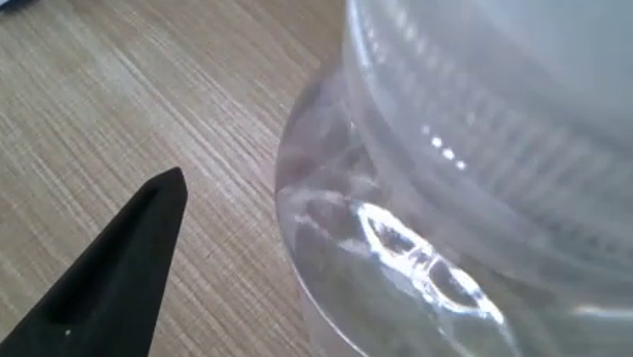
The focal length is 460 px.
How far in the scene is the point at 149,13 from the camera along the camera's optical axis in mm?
278

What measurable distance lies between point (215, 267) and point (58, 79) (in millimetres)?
145

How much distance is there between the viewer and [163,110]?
25.2cm

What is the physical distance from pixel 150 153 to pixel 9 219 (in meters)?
0.074

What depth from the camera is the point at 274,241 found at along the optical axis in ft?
0.721

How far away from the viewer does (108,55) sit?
0.880 feet

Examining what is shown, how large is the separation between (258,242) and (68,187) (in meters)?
0.103

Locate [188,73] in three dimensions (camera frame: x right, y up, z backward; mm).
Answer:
(-71, 58, -260)

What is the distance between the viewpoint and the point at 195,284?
212 mm

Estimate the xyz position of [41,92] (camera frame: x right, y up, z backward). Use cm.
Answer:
(-15.2, 4.8, -25.9)

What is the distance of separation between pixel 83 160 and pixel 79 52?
71 millimetres

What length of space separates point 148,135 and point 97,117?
0.031m

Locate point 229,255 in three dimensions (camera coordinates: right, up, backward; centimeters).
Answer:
(-4.1, -3.7, -21.7)

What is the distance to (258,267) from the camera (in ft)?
0.705

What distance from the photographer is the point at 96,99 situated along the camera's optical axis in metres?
0.257

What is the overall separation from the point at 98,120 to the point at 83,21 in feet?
0.230

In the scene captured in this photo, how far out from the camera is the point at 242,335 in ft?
0.664

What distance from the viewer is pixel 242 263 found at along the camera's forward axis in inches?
8.50
